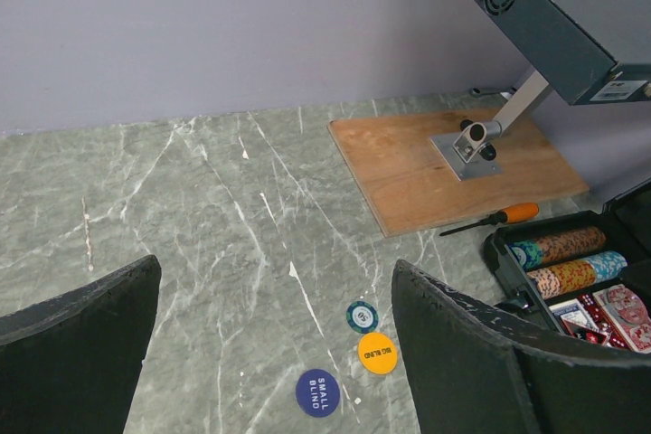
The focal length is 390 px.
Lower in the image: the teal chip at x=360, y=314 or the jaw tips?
the teal chip at x=360, y=314
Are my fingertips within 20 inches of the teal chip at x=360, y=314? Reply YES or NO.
YES
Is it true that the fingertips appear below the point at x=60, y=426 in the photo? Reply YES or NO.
NO
